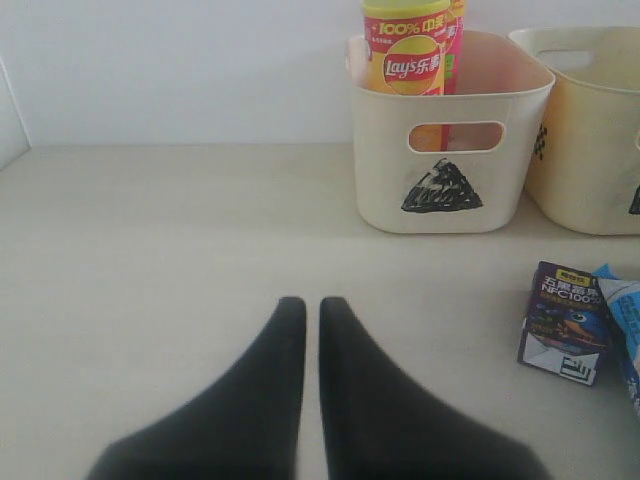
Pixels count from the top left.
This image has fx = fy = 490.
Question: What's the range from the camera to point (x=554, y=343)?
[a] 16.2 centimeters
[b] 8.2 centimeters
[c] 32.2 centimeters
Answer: c

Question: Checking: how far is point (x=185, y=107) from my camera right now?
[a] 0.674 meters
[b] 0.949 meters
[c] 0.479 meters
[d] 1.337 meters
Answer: a

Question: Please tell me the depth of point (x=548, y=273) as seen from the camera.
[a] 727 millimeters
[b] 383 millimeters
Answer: b

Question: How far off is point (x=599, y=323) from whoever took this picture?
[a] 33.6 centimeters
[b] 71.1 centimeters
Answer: a

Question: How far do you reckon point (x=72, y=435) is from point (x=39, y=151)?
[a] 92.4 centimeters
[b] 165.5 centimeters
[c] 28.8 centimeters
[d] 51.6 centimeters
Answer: d

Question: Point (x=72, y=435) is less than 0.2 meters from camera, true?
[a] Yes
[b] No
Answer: b

